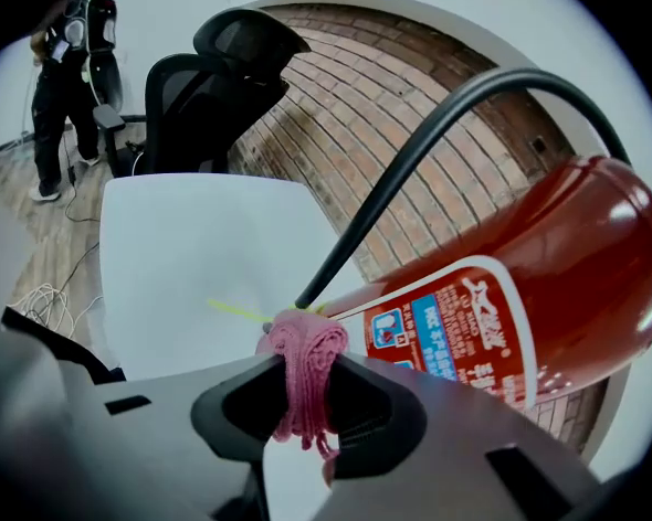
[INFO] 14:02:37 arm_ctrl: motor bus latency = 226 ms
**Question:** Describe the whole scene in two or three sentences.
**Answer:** A gripper holds a bunched pink cloth in front of a white surface, with a red fire extinguisher and its black hose on the right. Behind them is a brick-patterned wall area with a curved white border. On the left are black office chairs, a person in dark clothes, and cables on a wood-look floor.

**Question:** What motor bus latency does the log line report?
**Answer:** The log line reports a motor bus latency of 226 ms.

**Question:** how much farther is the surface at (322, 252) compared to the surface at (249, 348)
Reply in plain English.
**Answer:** Approximately 23.8 centimetres.

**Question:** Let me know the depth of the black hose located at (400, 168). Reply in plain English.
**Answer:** Roughly 9.0 centimetres from the viewpoint.

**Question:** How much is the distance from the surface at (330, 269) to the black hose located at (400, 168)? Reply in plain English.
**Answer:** Roughly 8.2 centimetres.

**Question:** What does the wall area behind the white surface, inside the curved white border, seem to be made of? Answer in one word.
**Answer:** Brick

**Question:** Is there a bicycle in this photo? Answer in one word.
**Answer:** No

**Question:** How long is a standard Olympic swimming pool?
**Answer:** A standard Olympic swimming pool is 50 metres long.

